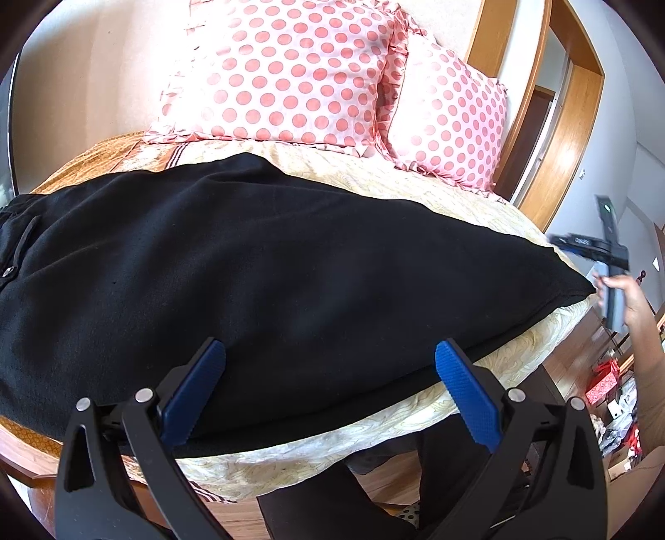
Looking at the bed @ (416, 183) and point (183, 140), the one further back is the bed @ (416, 183).
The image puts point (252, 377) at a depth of 3.9 in.
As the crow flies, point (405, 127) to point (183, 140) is 18.9 in.
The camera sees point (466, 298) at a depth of 7.8 in.
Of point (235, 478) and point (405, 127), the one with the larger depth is point (405, 127).
